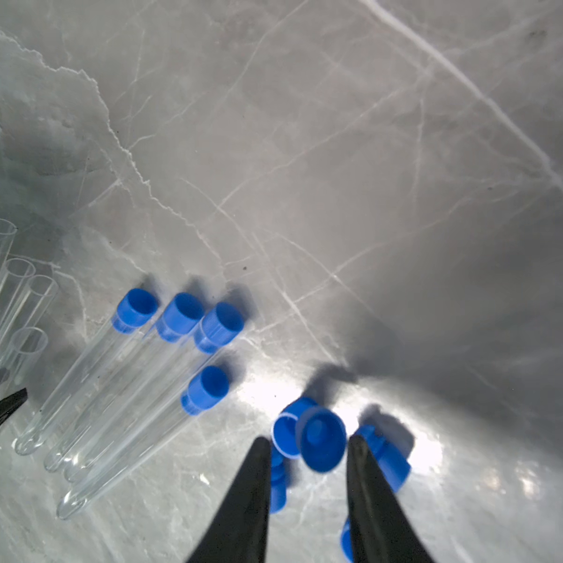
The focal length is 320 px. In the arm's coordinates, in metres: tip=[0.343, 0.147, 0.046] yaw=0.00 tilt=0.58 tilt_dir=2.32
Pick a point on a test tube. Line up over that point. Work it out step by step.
Test tube: at (205, 391)
Where the gripper would land: (301, 454)
Error right in the picture ≈ -0.054 m
Error up in the picture ≈ 0.001 m
Picture right, in the arm's axes = (cos(yaw), sin(yaw)) = (cos(0.00), sin(0.00)) = (1.000, 0.000)
Picture up, in the arm's axes = (-sin(yaw), cos(yaw)) = (0.000, 1.000)
Move = error right × picture right + error up × picture up = -0.054 × (1.000, 0.000) + 0.001 × (0.000, 1.000) = (-0.054, 0.001) m
Goal = tip + move = (0.343, 0.147) + (-0.054, 0.001) = (0.289, 0.148) m
Distance to move = √((-0.054)² + 0.001²) = 0.054 m
Already lined up (within 0.02 m)? 0.054 ≥ 0.02, so no
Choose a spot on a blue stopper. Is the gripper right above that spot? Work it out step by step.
Blue stopper: at (136, 309)
Where the gripper would land: (301, 454)
Error right in the picture ≈ -0.097 m
Error up in the picture ≈ 0.031 m
Picture right, in the arm's axes = (cos(yaw), sin(yaw)) = (cos(0.00), sin(0.00)) = (1.000, 0.000)
Picture up, in the arm's axes = (-sin(yaw), cos(yaw)) = (0.000, 1.000)
Move = error right × picture right + error up × picture up = -0.097 × (1.000, 0.000) + 0.031 × (0.000, 1.000) = (-0.097, 0.031) m
Goal = tip + move = (0.343, 0.147) + (-0.097, 0.031) = (0.246, 0.178) m
Distance to move = √((-0.097)² + 0.031²) = 0.102 m
Lined up (within 0.02 m)? 0.102 ≥ 0.02, so no
